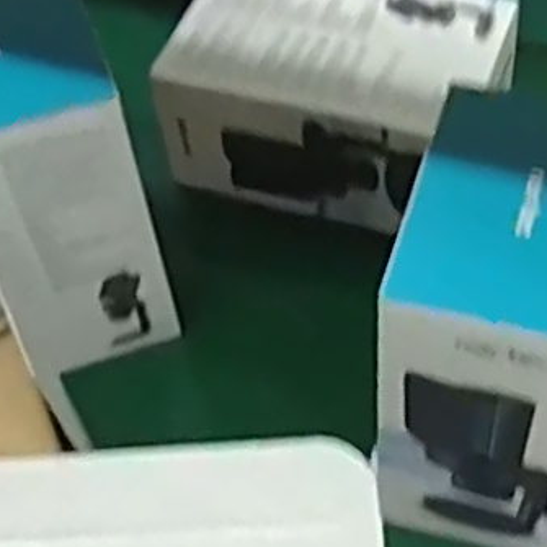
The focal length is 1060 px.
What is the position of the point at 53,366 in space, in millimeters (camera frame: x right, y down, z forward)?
(-150, 64, 731)

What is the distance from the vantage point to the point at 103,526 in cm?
33.0

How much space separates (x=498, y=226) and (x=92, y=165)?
0.237m

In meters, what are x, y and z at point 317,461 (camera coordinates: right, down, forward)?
(0.013, 0.057, 0.320)

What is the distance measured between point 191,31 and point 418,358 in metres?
0.371

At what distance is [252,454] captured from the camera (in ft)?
1.050

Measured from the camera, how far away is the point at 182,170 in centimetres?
83.1

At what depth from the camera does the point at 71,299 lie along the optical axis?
2.250 feet

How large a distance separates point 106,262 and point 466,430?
0.250m

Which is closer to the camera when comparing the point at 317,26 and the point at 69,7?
the point at 69,7

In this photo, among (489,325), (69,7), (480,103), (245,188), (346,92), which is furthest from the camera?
(245,188)

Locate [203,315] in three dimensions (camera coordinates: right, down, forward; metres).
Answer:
(-0.058, 0.035, 0.879)

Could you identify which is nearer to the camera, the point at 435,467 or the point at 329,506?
the point at 329,506

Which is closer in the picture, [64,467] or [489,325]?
[64,467]

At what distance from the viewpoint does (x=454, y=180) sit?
515 mm

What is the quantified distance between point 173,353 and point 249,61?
26.0cm

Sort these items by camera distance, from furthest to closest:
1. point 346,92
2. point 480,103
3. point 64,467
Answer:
point 346,92 → point 480,103 → point 64,467

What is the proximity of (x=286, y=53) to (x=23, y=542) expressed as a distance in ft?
1.617

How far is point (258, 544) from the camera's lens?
12.93 inches

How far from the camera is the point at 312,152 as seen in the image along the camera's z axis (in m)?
0.769

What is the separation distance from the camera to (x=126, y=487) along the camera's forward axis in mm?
324

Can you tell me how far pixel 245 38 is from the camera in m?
0.765

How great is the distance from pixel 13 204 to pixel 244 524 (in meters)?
0.330
